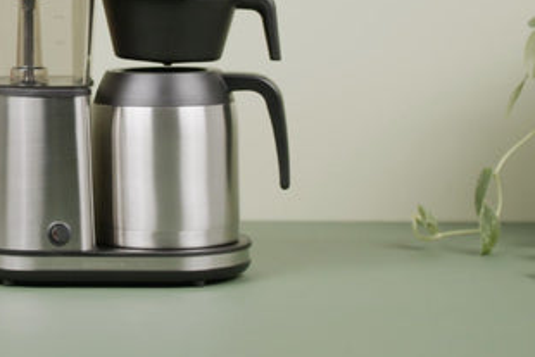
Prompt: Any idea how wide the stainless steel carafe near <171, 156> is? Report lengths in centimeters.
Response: The stainless steel carafe near <171, 156>: about 18 cm.

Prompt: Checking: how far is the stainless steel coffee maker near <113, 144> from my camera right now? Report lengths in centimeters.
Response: Roughly 181 cm.

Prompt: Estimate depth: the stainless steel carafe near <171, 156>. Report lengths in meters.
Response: Depth: 1.79 m.

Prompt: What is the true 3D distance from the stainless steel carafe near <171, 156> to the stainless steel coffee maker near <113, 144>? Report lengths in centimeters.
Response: I get 6 cm.

